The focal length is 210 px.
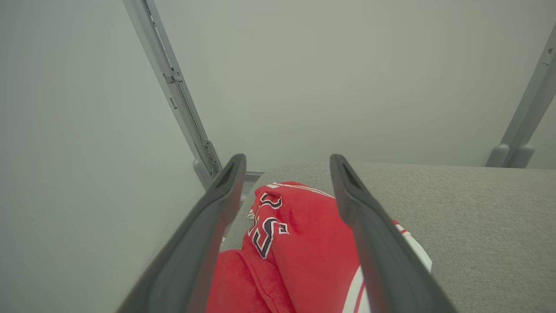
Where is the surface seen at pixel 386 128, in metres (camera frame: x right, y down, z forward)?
(0.319, -0.065, 0.618)

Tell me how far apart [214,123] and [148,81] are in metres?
0.270

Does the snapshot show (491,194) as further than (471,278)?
Yes

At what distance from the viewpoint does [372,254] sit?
6.3 cm

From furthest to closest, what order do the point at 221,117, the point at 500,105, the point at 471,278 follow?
the point at 221,117 > the point at 500,105 > the point at 471,278

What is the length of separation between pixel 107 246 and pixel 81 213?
0.097m

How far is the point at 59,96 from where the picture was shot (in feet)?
1.128

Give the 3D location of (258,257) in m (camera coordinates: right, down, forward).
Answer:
(-0.019, 0.105, 0.208)

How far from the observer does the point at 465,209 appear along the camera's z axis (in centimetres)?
29.7

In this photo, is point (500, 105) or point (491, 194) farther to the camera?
point (500, 105)

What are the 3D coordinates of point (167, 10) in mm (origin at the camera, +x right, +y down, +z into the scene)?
(-302, -385, 569)

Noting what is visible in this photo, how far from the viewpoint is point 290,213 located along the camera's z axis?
230mm

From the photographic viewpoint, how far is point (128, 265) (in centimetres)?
47.5

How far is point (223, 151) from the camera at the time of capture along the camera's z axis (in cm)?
82.8

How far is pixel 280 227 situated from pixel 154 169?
46.2cm

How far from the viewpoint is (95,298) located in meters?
0.400

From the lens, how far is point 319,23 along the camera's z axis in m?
0.509

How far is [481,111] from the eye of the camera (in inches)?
20.84

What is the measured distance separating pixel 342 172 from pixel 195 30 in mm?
654

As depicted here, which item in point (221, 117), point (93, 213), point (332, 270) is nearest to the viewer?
point (332, 270)

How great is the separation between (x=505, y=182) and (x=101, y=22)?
2.614 ft

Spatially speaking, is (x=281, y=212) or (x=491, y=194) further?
(x=491, y=194)

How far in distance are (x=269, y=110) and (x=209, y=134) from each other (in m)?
0.267
